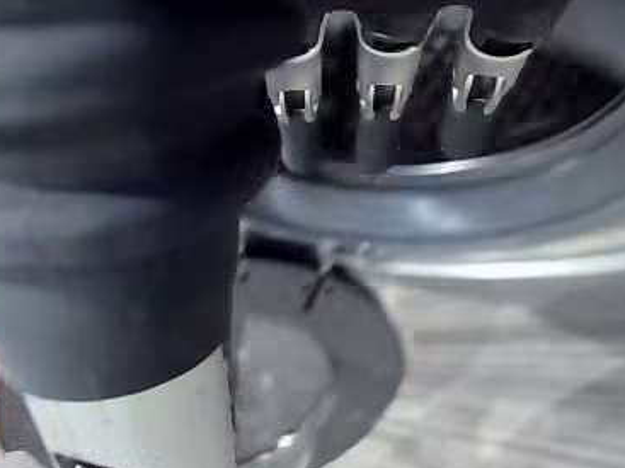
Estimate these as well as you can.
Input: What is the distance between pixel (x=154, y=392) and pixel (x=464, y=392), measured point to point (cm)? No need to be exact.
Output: 80 cm
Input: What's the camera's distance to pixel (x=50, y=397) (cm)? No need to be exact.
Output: 6 cm
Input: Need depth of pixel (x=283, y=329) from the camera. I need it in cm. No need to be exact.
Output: 41 cm
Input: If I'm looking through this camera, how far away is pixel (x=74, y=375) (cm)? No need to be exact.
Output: 6 cm
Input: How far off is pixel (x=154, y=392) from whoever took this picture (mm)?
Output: 64 mm
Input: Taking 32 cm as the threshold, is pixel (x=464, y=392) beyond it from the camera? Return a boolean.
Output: true
